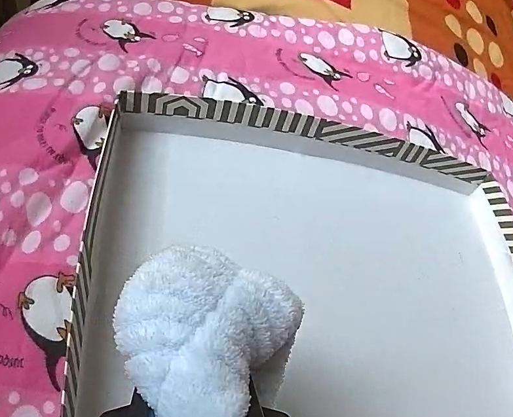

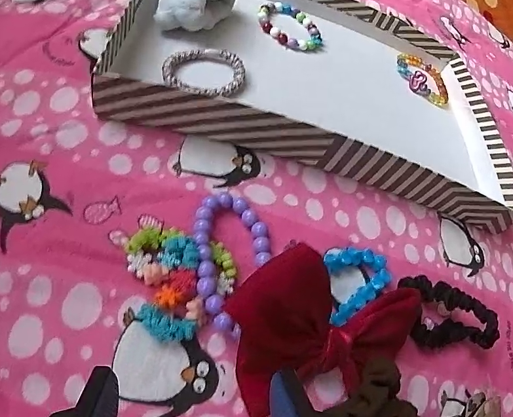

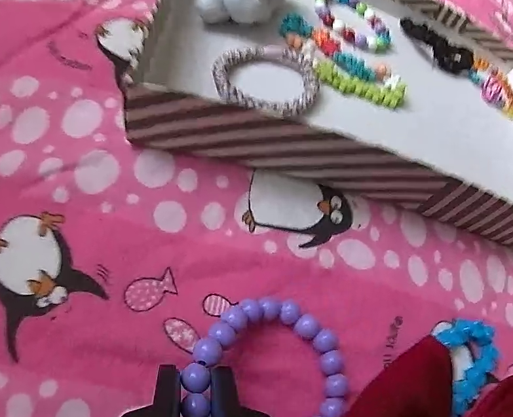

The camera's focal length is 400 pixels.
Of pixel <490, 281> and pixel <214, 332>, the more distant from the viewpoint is pixel <490, 281>.
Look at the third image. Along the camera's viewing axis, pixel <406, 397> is 4 in out.
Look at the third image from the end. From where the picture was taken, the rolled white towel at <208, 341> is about 4 in away.
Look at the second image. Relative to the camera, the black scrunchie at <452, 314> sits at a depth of 10 in.
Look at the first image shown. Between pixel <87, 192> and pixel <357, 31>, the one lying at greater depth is pixel <357, 31>.
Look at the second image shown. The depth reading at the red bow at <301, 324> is 7 in.
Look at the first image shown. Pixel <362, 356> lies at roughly 9 in from the camera.
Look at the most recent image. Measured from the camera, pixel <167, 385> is 4 in away.
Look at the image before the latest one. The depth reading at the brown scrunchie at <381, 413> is 6 in.
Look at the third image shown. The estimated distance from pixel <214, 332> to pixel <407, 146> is 6 in.
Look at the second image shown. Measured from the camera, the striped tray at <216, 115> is 9 in away.
